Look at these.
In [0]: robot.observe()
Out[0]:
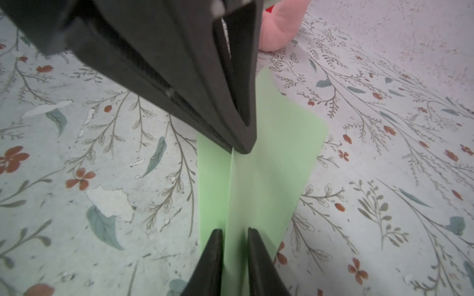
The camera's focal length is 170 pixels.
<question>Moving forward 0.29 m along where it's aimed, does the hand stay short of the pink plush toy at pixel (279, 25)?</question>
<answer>no</answer>
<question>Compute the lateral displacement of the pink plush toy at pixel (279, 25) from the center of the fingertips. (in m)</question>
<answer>0.063 m to the right</answer>
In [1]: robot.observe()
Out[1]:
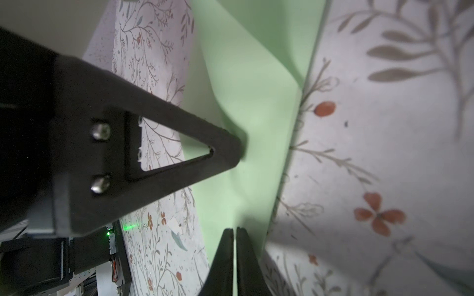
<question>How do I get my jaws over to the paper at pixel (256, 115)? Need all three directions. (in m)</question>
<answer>0.012 m to the right / 0.061 m up / 0.022 m forward</answer>
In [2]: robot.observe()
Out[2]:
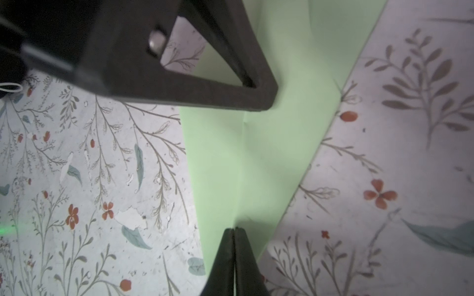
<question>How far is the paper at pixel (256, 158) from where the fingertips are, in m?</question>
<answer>approximately 0.045 m</answer>
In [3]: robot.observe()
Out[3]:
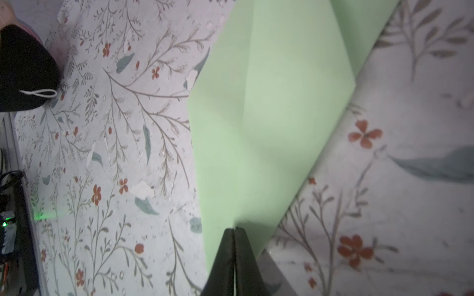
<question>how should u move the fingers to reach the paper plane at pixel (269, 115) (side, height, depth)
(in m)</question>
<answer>0.021 m to the right / 0.059 m up / 0.030 m forward</answer>
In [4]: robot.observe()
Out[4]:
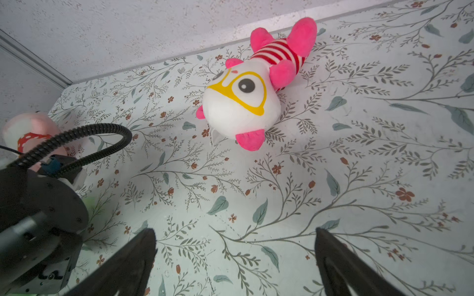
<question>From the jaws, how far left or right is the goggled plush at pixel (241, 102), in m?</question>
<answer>0.009 m to the right</answer>
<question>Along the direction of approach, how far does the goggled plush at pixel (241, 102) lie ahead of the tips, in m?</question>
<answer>approximately 0.144 m</answer>
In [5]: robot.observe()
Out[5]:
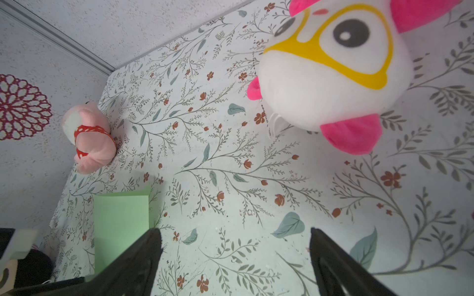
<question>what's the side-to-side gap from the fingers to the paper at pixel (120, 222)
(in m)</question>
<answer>0.169 m to the left</answer>
